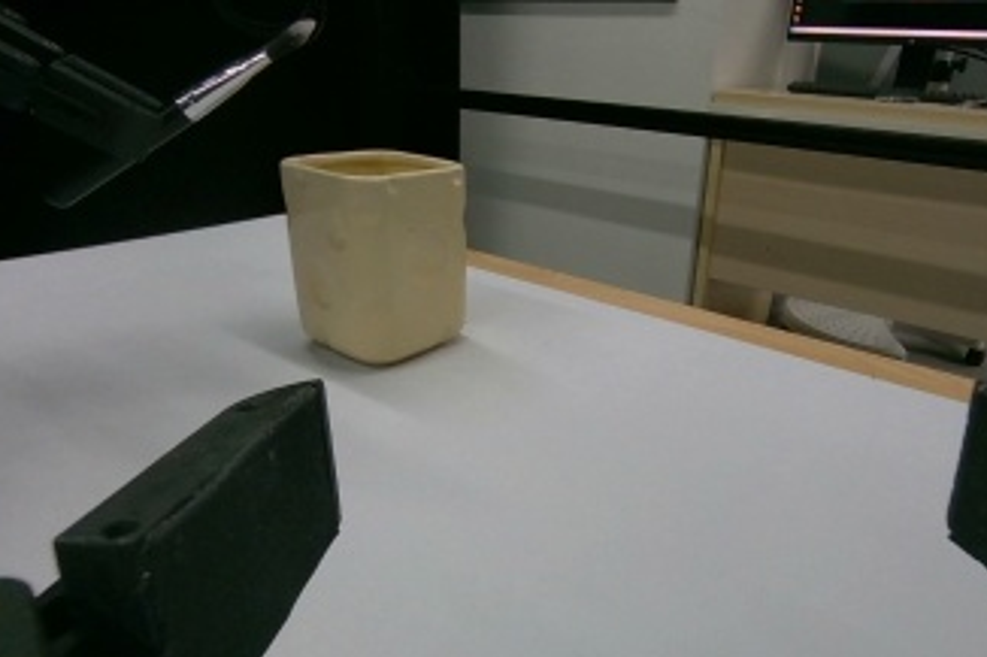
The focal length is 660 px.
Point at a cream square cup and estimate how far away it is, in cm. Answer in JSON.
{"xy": [373, 255], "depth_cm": 34.9}
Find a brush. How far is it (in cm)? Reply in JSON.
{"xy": [246, 71], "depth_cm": 29.2}
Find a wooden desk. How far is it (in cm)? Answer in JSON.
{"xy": [970, 195], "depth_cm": 125.2}
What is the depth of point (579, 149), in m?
1.666
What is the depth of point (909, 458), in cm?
32.1
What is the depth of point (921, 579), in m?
0.243
